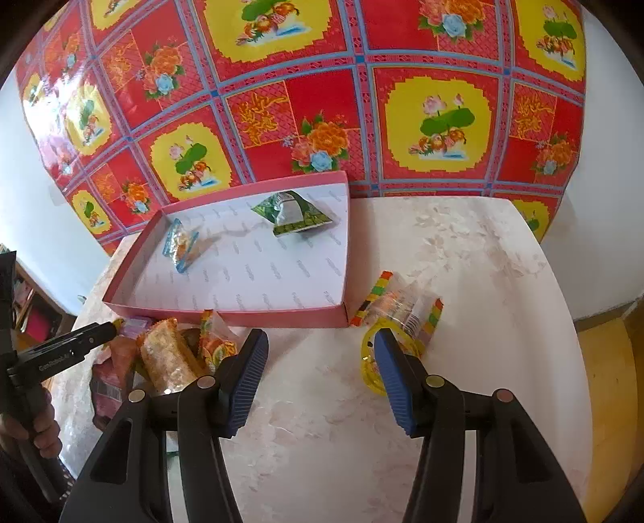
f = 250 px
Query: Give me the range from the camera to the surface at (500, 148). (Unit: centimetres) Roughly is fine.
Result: 20 cm
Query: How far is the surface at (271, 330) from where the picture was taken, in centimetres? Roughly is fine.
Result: 18 cm
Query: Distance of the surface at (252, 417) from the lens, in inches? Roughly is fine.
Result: 6 in
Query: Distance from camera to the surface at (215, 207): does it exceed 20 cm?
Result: yes
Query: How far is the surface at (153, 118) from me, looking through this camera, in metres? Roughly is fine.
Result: 0.20 m
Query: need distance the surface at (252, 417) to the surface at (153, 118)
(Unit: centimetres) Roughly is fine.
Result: 33 cm
